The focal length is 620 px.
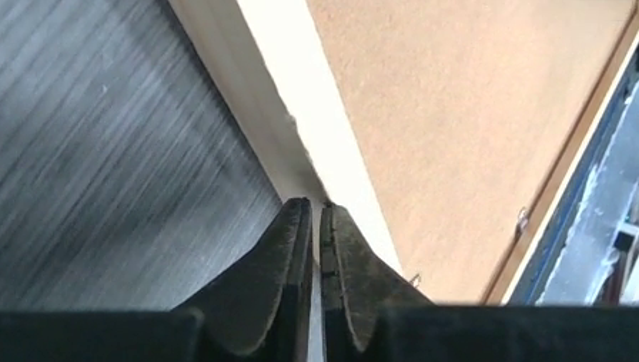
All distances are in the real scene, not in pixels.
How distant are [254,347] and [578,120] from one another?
38.8 cm

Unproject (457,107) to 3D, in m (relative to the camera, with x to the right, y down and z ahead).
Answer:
(0.052, -0.028, 0.233)

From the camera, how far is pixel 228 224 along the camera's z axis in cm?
15.2

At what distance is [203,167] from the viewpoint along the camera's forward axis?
0.448ft

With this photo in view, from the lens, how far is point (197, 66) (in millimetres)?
124

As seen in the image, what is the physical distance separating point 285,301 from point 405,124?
0.394ft

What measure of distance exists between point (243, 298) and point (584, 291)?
82.2 cm

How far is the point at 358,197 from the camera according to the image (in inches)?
6.16

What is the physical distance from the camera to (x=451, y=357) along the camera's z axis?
3.3cm

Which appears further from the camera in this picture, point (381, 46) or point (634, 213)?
point (634, 213)

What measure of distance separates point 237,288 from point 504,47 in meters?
0.196

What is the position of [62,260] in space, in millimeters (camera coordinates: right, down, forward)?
(-47, 14, 115)

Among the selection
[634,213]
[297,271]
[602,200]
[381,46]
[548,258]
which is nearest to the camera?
[297,271]

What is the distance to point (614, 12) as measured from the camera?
0.383 meters

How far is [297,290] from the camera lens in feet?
0.335

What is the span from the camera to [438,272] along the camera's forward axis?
27.3 cm

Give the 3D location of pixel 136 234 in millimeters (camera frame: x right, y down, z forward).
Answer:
(-38, 11, 127)

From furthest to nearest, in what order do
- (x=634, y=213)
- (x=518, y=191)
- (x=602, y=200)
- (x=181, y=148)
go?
(x=634, y=213), (x=602, y=200), (x=518, y=191), (x=181, y=148)

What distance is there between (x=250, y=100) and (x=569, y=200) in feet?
1.495

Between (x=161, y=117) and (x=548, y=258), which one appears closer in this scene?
(x=161, y=117)

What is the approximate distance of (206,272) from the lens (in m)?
0.151

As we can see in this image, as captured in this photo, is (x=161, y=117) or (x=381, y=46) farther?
(x=381, y=46)
